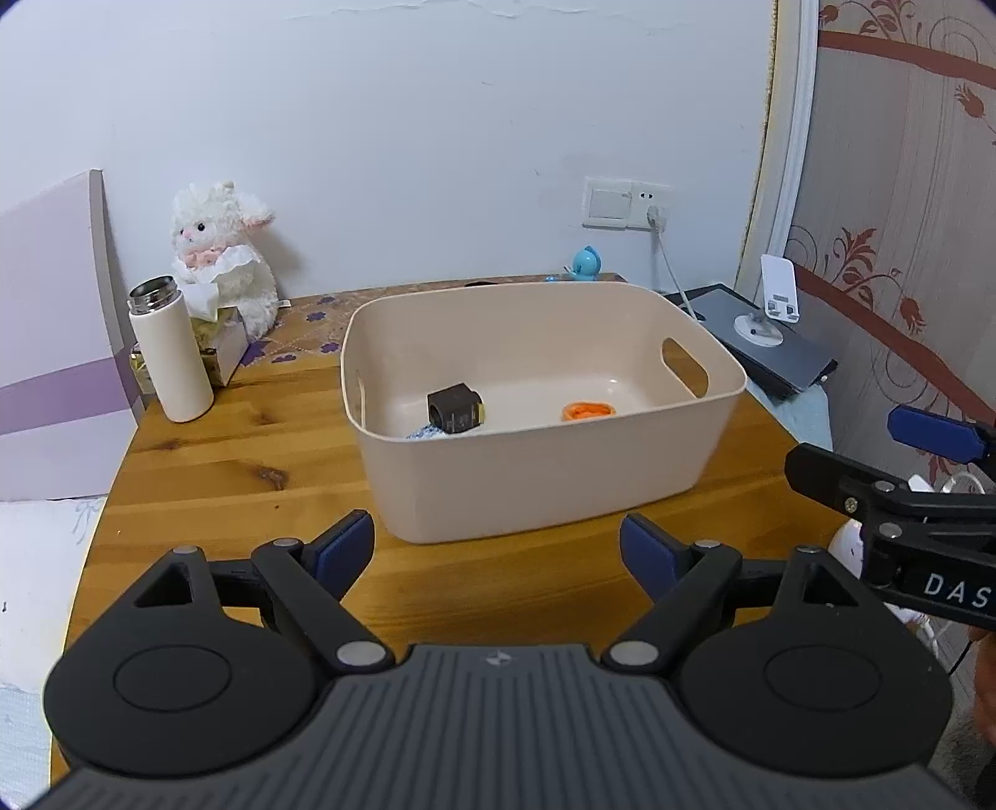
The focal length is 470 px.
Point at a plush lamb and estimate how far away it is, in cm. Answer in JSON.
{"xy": [225, 248], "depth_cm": 51.9}
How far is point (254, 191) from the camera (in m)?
0.57
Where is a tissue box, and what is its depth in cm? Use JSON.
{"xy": [220, 339], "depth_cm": 48.8}
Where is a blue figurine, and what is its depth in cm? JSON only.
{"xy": [586, 262], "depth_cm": 72.0}
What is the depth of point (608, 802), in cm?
3.4
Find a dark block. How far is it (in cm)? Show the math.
Location: (454, 409)
Edge pixels: (428, 419), (481, 400)
Apparent size = sqrt((481 - 428)**2 + (419 - 400)**2) = 56 px
Physical size ~ 5.6 cm
Depth = focal length * physical size / apparent size = 470 * 5.6 / 56 = 47.0 cm
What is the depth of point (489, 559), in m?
0.34
